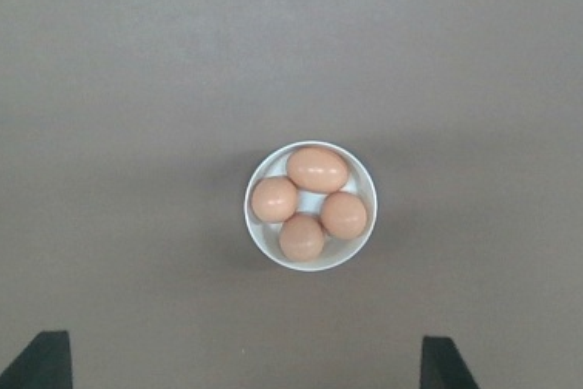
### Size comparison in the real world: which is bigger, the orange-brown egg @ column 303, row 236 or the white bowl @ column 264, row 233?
The white bowl.

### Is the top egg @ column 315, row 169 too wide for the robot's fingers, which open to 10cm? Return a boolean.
False

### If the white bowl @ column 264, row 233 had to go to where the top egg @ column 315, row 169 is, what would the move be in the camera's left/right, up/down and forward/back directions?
Right by 4.6cm, up by 6.0cm, back by 1.1cm.

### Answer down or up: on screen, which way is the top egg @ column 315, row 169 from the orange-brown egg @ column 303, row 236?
Up.

